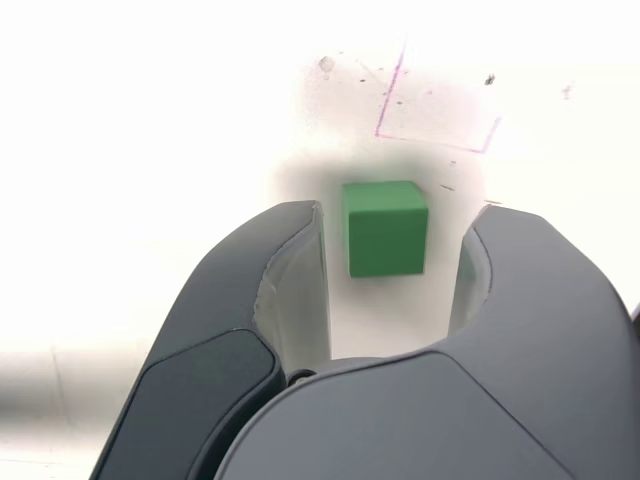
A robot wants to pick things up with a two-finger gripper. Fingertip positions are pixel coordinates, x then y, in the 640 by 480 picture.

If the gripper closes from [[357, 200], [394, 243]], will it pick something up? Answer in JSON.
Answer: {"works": false, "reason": "too_narrow"}

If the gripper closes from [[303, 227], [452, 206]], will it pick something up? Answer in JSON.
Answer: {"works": true}

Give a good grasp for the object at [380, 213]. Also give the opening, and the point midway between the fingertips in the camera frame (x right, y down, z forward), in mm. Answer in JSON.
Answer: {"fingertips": [[323, 221], [432, 216]], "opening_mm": 63, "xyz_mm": [35, -12, 226]}

